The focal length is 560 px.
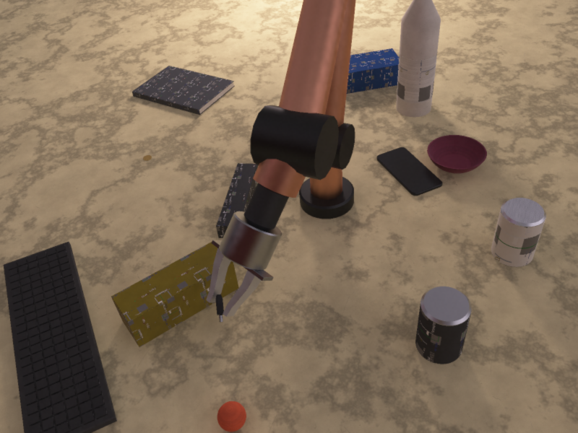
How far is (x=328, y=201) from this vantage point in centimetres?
113.0

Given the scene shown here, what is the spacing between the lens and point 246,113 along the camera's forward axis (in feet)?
4.809

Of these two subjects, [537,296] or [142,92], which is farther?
[142,92]

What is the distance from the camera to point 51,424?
32.90 inches

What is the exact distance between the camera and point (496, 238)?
3.284ft

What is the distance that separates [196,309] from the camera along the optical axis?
98.3 centimetres

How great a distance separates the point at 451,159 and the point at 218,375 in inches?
27.88

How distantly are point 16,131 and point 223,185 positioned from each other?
64.9 centimetres

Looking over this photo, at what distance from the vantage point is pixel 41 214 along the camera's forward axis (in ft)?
4.025

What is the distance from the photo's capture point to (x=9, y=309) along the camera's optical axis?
1015 millimetres

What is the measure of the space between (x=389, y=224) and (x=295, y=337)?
12.74 inches

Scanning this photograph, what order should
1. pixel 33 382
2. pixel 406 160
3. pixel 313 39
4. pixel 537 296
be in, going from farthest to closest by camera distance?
1. pixel 406 160
2. pixel 537 296
3. pixel 33 382
4. pixel 313 39

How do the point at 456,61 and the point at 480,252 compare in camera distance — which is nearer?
the point at 480,252

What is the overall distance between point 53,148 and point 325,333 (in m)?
0.899

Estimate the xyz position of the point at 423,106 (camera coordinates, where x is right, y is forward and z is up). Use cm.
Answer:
(33.4, 137.4, 27.3)

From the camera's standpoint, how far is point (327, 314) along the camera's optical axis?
3.171 ft

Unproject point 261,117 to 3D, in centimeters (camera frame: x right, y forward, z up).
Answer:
(-3.6, 74.7, 13.3)
